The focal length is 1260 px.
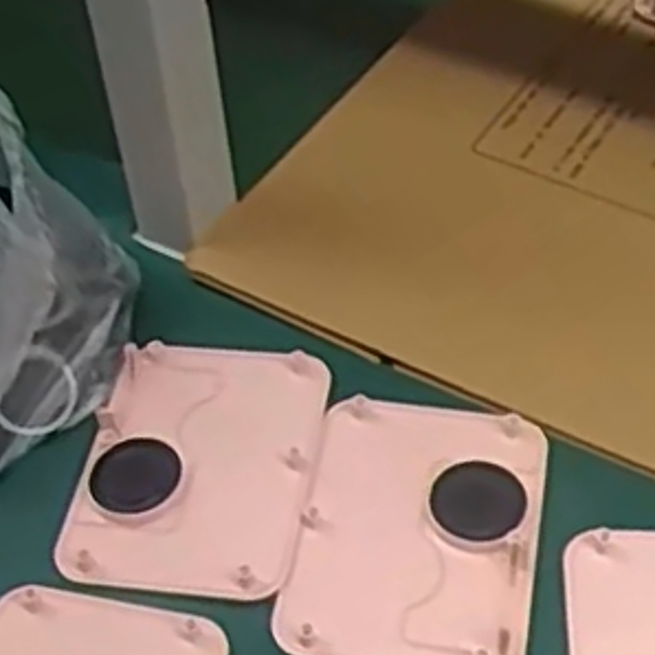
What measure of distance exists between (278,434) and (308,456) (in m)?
0.016

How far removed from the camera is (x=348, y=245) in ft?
2.129

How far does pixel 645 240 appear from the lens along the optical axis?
24.95 inches

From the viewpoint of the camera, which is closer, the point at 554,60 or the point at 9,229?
the point at 9,229

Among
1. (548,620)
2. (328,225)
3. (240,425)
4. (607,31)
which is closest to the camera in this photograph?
(548,620)

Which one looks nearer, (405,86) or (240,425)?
(240,425)

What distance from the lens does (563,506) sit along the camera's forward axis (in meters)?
0.514

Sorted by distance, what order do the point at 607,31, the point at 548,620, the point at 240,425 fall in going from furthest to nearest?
the point at 607,31 > the point at 240,425 > the point at 548,620

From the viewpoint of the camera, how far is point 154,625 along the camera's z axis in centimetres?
49.2

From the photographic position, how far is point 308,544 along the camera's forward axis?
0.517 meters

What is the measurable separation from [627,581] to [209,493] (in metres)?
0.172

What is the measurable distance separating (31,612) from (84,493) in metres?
0.057

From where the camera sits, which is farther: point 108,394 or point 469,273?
point 469,273

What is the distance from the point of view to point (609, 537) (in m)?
0.503

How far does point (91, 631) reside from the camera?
0.494 meters

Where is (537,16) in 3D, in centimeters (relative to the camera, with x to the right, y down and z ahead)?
(12.1, -18.0, 73.2)

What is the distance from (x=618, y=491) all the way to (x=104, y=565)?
0.696 ft

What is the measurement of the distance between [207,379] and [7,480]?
0.322ft

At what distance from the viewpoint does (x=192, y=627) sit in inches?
19.24

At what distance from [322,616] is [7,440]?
0.540ft

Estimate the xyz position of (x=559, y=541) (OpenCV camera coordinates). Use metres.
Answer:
(0.093, 0.086, 0.503)

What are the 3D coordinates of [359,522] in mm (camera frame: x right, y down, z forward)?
(13, 80, 522)

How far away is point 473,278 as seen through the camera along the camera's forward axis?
65.4 centimetres
